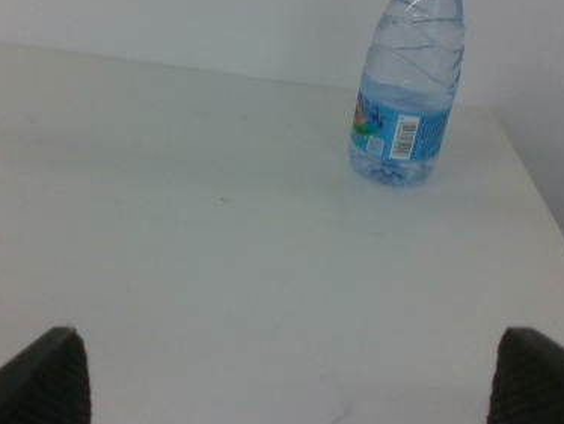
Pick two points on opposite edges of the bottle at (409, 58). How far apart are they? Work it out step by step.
True span ≈ 6.3 cm
Edge pixels: (369, 48), (461, 72)
Apparent span = √((461 - 369)² + (72 - 48)²) = 95 px
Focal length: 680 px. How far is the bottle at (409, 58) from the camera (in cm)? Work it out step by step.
Distance from the camera = focal length · true span / apparent span = 680 · 6.3 / 95 = 45.1 cm
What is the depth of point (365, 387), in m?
0.324
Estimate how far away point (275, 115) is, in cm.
57.1
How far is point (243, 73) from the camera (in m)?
0.635
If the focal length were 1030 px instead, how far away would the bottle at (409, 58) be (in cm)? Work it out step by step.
Distance from the camera = focal length · true span / apparent span = 1030 · 6.3 / 95 = 68.3 cm
